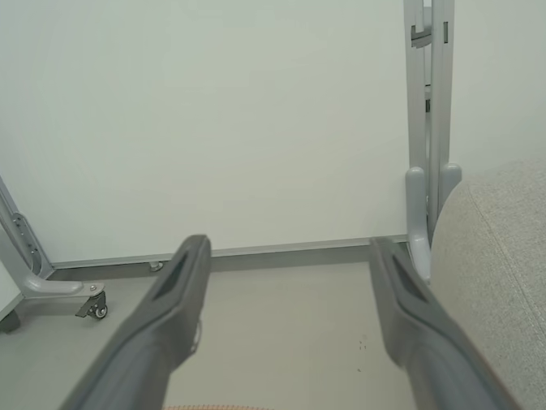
> So how far away from us is the spot at pixel (360, 264) in this picture? [centimeters] Just the number.
93.1
> What's the distance from my viewpoint to the spot at pixel (158, 170)? [centimeters] Just the number.
89.4
> I'm trying to tell which is farther from the camera, the spot at pixel (182, 343) or the spot at pixel (161, 97).
spot at pixel (161, 97)
> Can you estimate how far the spot at pixel (360, 264) is from the spot at pixel (158, 170)? [centimeters] Just the number.
51.2
> From this vantage point, how far off is the spot at pixel (149, 192)? [centimeters] Just the number.
92.4
> Quick check: how far is the spot at pixel (149, 192) from the spot at pixel (161, 97)? [centimeters] Just the number.
22.8
